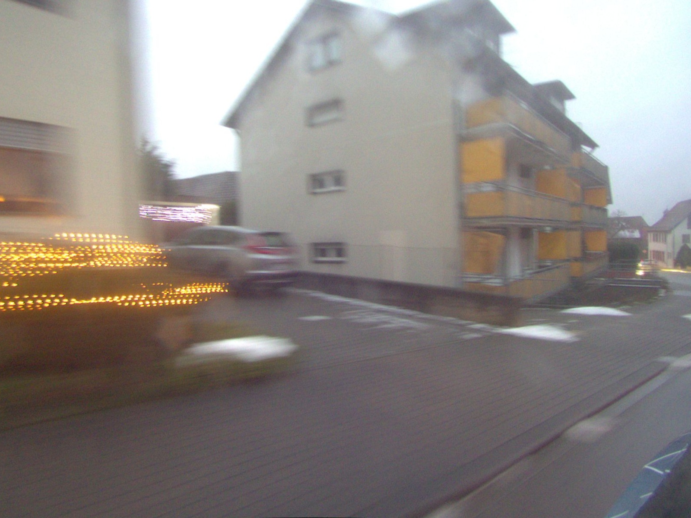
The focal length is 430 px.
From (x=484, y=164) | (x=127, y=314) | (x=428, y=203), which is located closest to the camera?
(x=127, y=314)

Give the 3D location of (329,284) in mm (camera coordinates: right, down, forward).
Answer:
(-428, 646, 11512)

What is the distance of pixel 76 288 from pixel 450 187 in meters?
12.6

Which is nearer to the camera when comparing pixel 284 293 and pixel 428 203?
pixel 284 293

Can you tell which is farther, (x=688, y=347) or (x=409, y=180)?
(x=409, y=180)

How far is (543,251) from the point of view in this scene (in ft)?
70.6

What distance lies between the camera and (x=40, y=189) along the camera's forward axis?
231 inches

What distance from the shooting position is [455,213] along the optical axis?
566 inches

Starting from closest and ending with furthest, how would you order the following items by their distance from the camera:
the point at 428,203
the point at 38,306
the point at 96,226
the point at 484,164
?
1. the point at 38,306
2. the point at 96,226
3. the point at 484,164
4. the point at 428,203

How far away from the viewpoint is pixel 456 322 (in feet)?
27.7

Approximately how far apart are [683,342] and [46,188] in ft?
35.4

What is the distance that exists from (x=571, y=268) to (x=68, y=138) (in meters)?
24.3

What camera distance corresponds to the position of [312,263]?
1839 cm

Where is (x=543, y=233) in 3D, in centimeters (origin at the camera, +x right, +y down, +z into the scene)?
(953, -120, 2151)

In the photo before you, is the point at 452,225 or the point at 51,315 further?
the point at 452,225

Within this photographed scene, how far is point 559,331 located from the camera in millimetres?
8106

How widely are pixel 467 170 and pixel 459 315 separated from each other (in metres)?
6.76

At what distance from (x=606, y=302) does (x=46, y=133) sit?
1463 centimetres

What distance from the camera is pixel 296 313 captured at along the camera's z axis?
27.1ft

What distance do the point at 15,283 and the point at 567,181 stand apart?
1005 inches

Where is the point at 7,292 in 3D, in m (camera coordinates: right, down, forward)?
(-2.61, 0.25, 3.13)

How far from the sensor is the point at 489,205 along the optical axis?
14.0 m

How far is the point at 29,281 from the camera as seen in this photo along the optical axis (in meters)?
3.33
